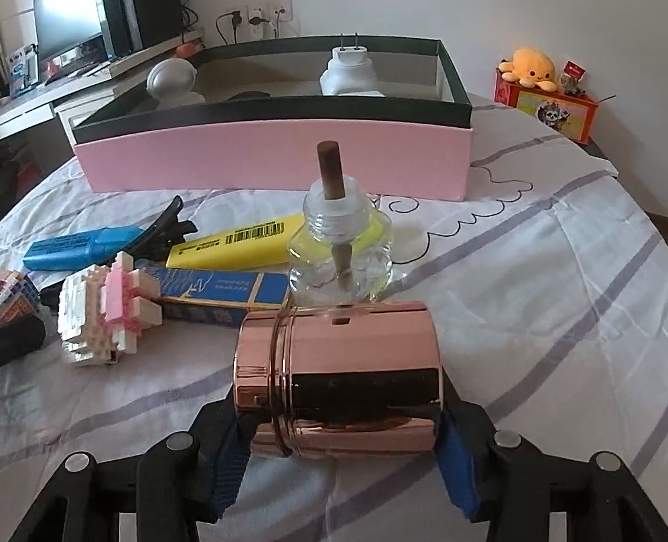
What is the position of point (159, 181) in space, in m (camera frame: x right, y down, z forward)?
(-0.122, -0.063, 0.229)

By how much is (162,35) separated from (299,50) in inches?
39.44

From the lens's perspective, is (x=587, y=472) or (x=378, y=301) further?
(x=378, y=301)

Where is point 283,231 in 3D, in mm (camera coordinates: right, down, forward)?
(-23, -18, 166)

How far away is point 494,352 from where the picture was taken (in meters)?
0.126

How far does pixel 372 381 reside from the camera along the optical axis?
87mm

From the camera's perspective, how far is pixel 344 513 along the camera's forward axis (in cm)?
9.1

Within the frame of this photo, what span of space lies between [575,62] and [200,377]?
146.7cm

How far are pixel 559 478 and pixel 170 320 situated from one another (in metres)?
0.154

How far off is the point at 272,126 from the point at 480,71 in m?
1.221

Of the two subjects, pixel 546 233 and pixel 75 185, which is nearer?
pixel 546 233

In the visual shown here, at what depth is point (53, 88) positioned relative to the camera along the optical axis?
0.834m

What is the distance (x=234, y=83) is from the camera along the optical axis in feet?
1.276

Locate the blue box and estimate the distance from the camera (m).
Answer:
[224,293], 0.144 m

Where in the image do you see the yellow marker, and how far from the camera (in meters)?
(242, 243), 0.165 meters

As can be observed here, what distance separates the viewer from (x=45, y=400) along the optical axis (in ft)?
0.384

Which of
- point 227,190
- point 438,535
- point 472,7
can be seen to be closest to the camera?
point 438,535

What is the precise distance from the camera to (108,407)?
0.385 feet

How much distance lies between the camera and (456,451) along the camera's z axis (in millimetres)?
77
